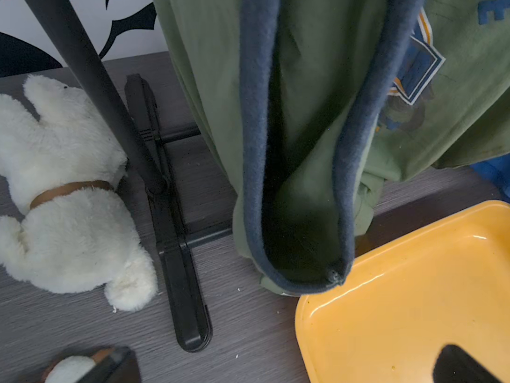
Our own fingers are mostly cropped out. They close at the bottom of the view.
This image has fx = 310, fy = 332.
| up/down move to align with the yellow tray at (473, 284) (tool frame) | down by 226 millimeters |
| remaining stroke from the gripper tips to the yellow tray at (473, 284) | 274 millimeters |
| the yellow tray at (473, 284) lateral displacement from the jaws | right by 271 millimeters |
